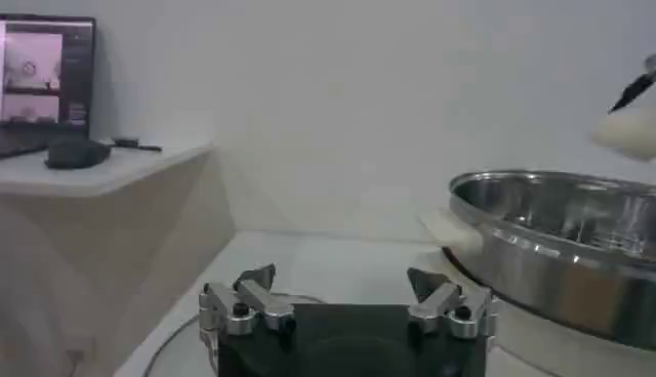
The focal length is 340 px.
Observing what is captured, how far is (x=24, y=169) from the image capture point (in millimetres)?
485

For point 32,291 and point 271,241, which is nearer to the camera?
point 271,241

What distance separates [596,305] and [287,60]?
2.078ft

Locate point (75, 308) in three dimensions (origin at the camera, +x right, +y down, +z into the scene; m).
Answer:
(-0.707, 0.338, 0.946)

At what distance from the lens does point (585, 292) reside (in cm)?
26.3

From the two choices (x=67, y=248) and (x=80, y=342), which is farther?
(x=80, y=342)

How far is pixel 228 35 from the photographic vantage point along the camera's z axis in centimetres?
70.2

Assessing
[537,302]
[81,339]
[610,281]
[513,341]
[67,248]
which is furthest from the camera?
[81,339]

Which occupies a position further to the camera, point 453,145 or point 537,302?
point 453,145

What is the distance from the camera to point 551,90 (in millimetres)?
637

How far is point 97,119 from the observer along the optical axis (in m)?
0.780

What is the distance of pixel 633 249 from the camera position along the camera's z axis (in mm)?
419

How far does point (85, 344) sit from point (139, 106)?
0.732 meters

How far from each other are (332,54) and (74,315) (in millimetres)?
1002

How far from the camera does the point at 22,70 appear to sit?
729 mm

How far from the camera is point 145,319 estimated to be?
3.019 feet

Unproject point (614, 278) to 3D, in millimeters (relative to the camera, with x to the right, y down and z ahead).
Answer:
(215, 67, 251)

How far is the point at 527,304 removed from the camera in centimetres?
29.7

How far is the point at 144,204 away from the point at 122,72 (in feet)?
1.009

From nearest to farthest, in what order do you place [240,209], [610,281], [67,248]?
1. [610,281]
2. [240,209]
3. [67,248]

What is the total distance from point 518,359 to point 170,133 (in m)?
0.757

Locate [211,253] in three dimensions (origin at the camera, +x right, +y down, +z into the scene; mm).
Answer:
(-283, 160, 836)

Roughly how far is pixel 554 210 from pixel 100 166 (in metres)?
0.674
